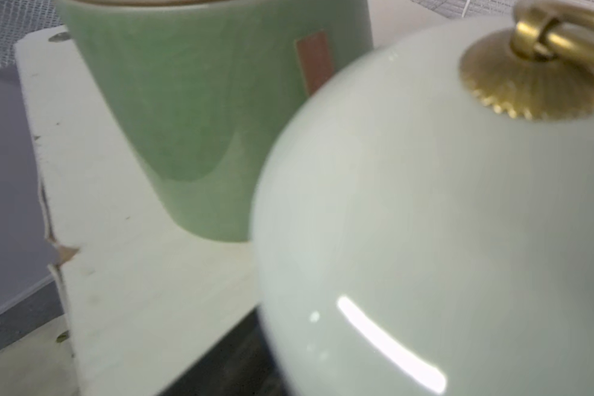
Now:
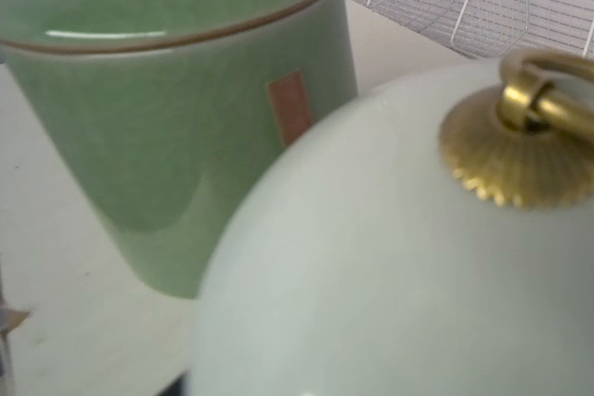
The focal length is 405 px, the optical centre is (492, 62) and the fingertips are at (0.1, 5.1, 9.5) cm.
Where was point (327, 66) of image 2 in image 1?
[348, 28]
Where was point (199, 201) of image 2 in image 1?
[233, 149]
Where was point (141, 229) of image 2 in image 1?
[179, 176]
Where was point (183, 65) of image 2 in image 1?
[221, 19]
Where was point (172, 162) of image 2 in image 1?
[210, 112]
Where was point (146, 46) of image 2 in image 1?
[188, 0]
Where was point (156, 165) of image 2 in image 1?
[195, 113]
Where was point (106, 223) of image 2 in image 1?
[147, 170]
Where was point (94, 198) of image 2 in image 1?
[137, 146]
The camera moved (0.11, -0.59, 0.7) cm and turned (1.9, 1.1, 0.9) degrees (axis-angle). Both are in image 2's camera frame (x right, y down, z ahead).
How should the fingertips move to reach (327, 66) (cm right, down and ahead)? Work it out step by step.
In image 1: (348, 28)
Lens distortion: small, but non-square pixels can throw off triangulation
Estimated depth ≈ 11.5 cm
Right of the camera = (x - centre x) × depth / focal length = (327 - 492) × 11.5 / 405 = -4.7 cm
Down from the camera = (y - centre y) × depth / focal length = (66 - 62) × 11.5 / 405 = 0.1 cm
Offset = (right, down, depth) - fingertips = (-4.7, 0.1, 11.5) - (0.1, 5.1, 9.5) = (-4.8, -5.0, 2.0) cm
Between the fingers? no
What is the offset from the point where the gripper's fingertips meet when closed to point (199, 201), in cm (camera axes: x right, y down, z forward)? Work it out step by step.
In image 1: (233, 149)
Lens distortion: small
Without the rotation = (233, 149) rotated by (-1.9, -1.1, -0.9) degrees = (221, 169)
Shift in y = 169 - 201 = -32 px
Pixels from centre = 169 - 62 = 107 px
Depth = (focal length × move down - pixels from centre × move ahead) / shift = (405 × (-0.59) - 107 × 0.7) / (-32) = (-238.95 - 74.9) / (-32) = -313.85 / (-32) = 9.8 cm
Right of the camera ≈ -7.1 cm
Down from the camera ≈ 3.1 cm
Offset = (right, down, depth) - fingertips = (-7.1, 3.1, 9.8) - (0.1, 5.1, 9.5) = (-7.2, -2.0, 0.3) cm
Between the fingers? no
